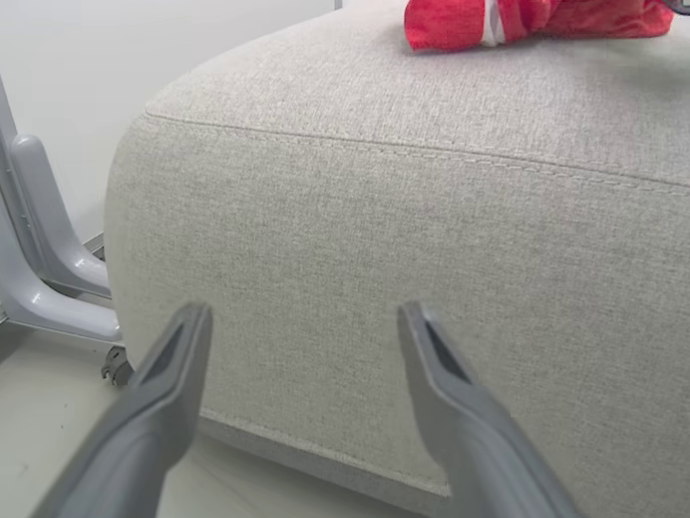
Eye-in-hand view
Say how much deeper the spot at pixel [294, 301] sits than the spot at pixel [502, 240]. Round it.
Around 0.05 meters
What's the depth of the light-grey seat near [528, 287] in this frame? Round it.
Around 0.23 meters
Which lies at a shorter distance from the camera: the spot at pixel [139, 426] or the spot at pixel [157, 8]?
The spot at pixel [139, 426]
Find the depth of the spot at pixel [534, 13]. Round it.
Around 0.29 meters
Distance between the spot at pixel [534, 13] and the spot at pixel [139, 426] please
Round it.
Around 0.31 meters
